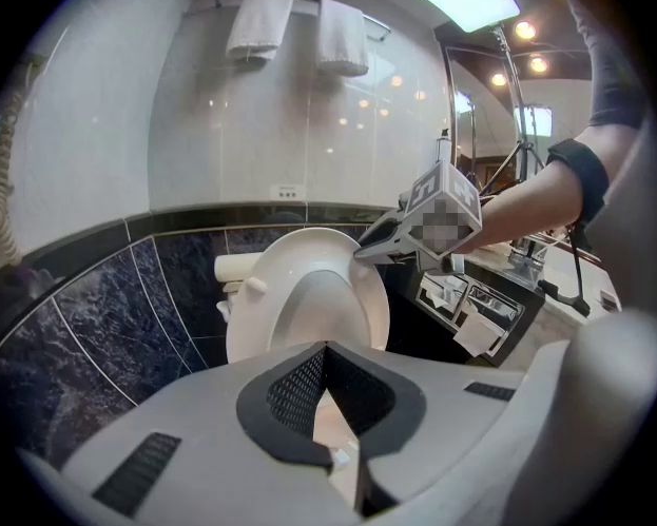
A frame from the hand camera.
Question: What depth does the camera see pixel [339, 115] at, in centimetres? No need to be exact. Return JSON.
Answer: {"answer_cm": 38}

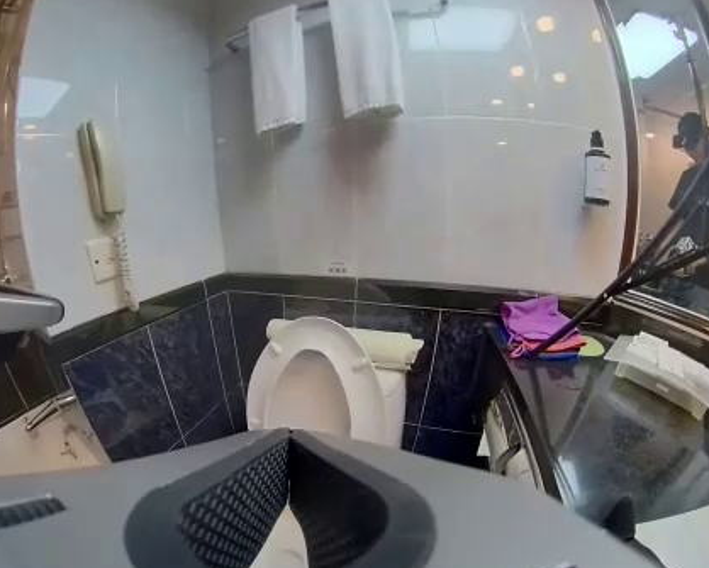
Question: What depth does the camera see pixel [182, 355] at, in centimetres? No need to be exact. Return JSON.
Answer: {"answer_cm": 63}

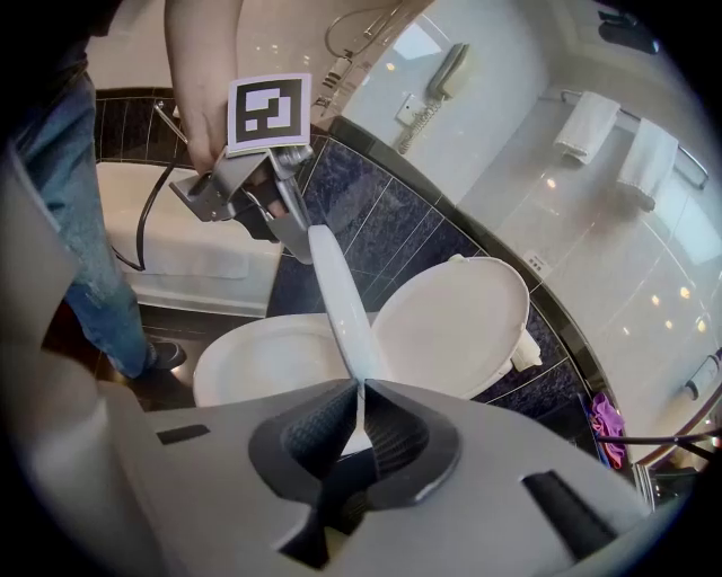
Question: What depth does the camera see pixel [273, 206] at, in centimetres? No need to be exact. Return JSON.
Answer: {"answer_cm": 15}

